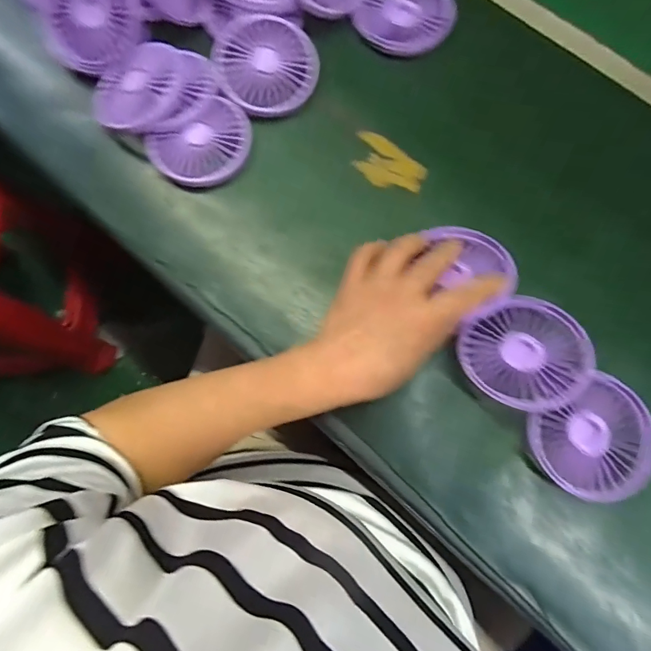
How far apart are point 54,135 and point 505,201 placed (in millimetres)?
560

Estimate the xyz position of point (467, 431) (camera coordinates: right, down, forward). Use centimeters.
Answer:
(10.8, 8.2, 33.3)

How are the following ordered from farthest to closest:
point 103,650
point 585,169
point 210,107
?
point 585,169
point 210,107
point 103,650

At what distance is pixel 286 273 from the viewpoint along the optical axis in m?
0.376

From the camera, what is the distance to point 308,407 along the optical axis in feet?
0.952

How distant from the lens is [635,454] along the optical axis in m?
0.323

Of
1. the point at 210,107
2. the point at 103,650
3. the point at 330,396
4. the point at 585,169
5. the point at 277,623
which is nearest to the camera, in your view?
the point at 103,650

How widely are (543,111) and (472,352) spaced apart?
42.1 cm

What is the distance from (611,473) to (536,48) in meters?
0.516

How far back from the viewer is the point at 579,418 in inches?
12.71

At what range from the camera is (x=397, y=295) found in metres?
0.303

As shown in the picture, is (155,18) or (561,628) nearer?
(561,628)

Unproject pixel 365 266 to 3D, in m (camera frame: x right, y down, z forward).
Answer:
(0.029, -0.044, 0.319)

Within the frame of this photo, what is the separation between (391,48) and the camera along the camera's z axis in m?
0.403

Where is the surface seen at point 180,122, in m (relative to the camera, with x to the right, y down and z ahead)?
(-0.129, -0.179, 0.369)

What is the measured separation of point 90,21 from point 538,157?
542 millimetres

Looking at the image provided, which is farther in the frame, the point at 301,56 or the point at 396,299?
the point at 301,56

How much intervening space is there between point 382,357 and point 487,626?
0.419 m

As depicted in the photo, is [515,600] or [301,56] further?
[301,56]

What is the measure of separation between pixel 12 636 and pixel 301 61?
1.414 ft

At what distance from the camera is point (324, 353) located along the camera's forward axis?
287 millimetres

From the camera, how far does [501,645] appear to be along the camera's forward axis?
1.638ft

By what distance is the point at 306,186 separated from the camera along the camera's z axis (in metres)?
0.397
